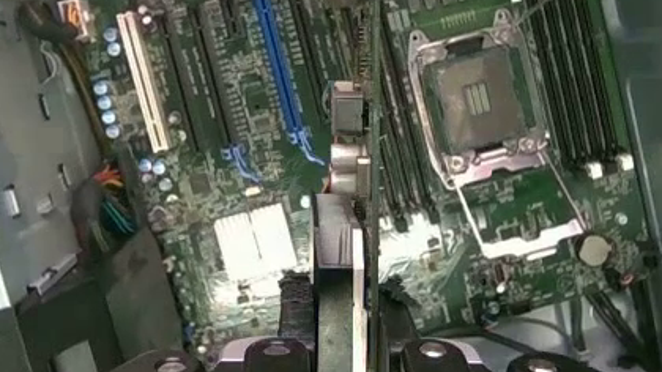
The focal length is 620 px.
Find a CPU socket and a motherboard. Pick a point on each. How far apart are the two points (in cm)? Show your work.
CPU socket: at (470, 79), depth ~ 38.8 cm
Motherboard: at (218, 48), depth ~ 38.3 cm
Offset across the image ~ 15.8 cm
Depth offset = 38.8 - 38.3 = 0.5 cm
Total distance = sqrt(offset across the image**2 + depth offset**2) = sqrt(15.8**2 + 0.5**2) = 15.8 cm
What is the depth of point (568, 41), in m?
0.388
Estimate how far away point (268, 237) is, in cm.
38.6
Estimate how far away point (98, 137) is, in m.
0.381
